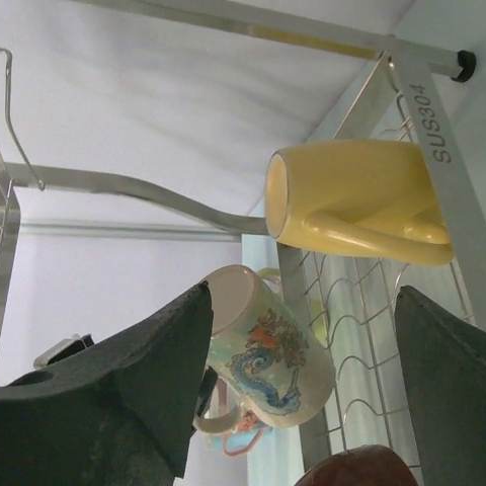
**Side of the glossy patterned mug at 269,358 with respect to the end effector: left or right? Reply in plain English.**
To bring the tool in line with the glossy patterned mug at 269,358, nudge it left.

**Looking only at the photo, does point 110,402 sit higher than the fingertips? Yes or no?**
No.

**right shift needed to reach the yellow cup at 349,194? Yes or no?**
yes

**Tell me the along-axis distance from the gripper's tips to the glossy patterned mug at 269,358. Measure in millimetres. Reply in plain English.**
The along-axis distance from the fingertips to the glossy patterned mug at 269,358 works out to 67 millimetres.

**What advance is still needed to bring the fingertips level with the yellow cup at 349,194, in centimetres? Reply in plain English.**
Ignoring sideways offset, the yellow cup at 349,194 is ahead of the fingertips along the gripper's axis by 10.2 centimetres.

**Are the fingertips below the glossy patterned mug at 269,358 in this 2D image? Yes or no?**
No.

